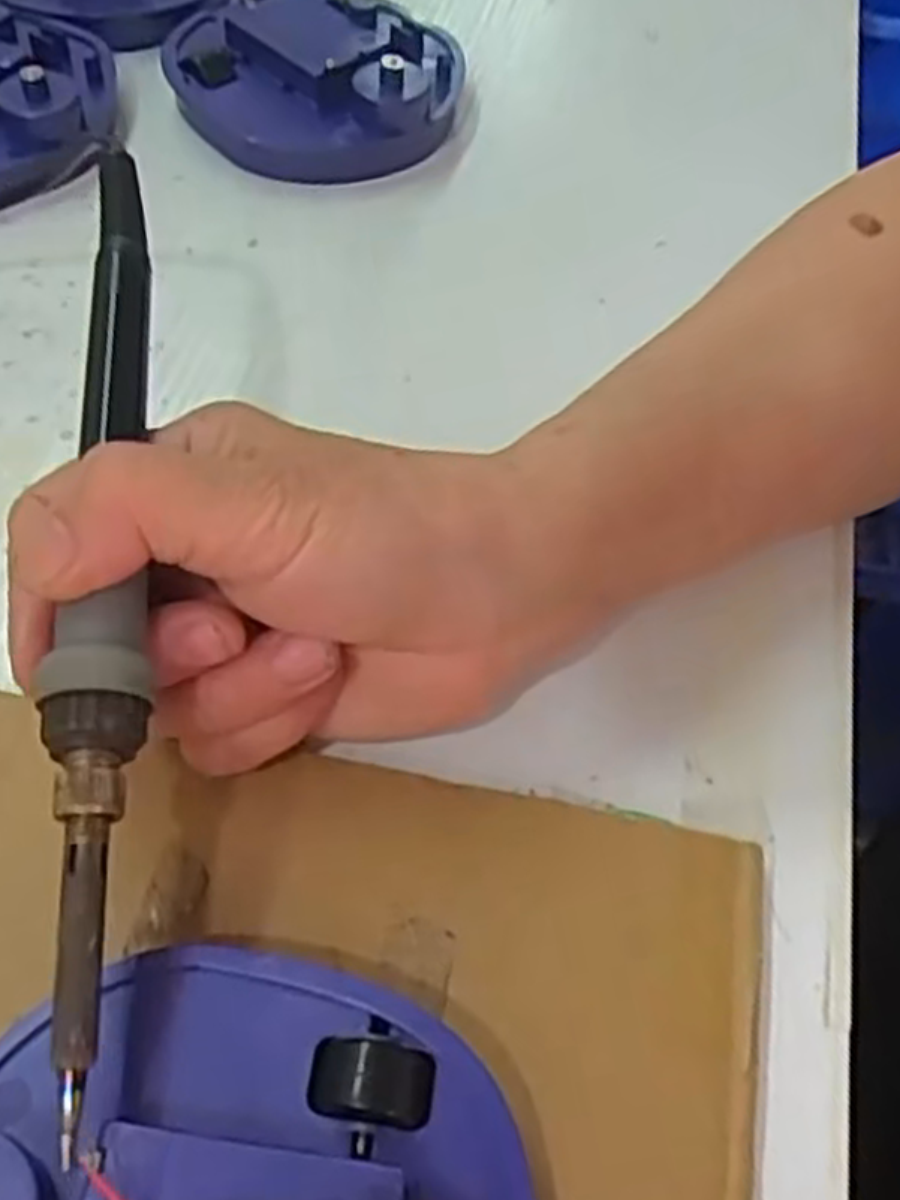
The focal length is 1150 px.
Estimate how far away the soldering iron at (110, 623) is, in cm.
23.1
